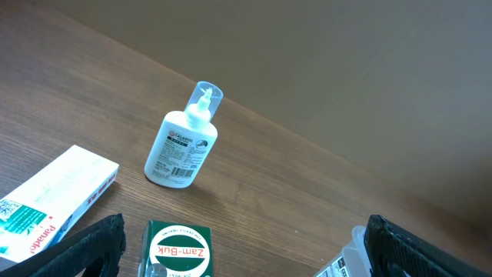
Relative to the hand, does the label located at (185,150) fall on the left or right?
left

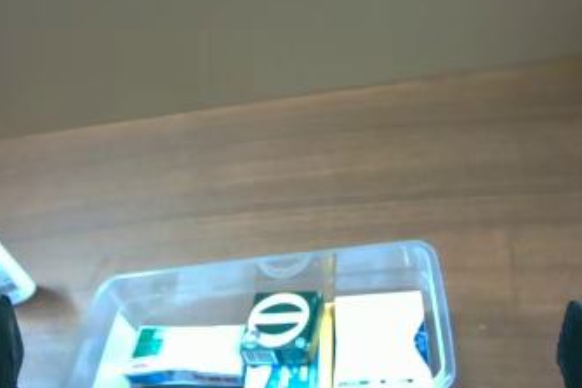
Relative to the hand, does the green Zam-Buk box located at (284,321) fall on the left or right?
left

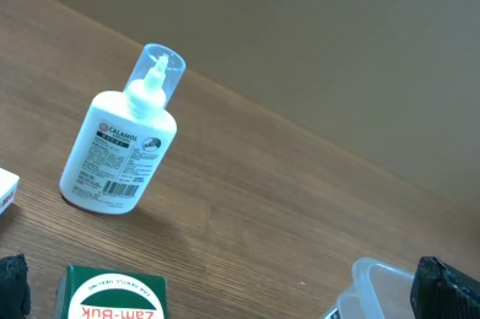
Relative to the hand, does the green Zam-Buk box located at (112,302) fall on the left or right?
left

